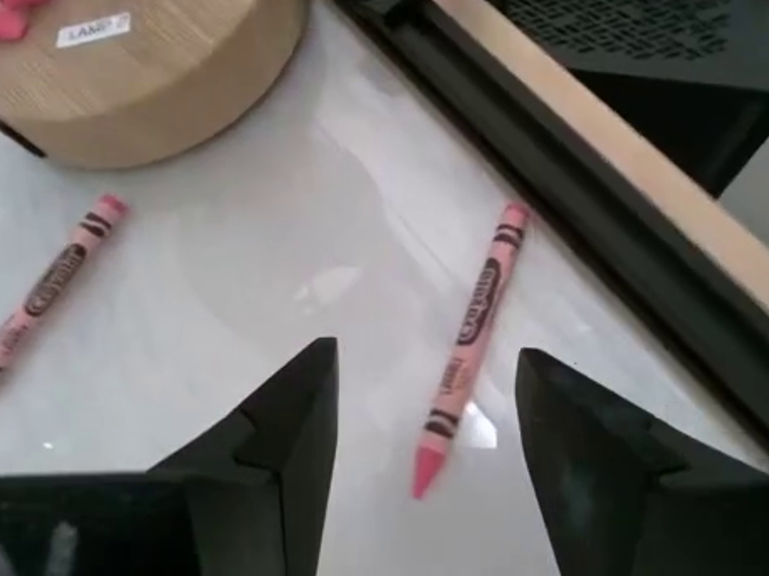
| depth at the pink crayon at x=98, y=224 (centimeters) | 20.2 |
| wrist-cam end effector alignment to the pink crayon at x=98, y=224 (centimeters; count left and up as positive) | (11.5, 0.4) |
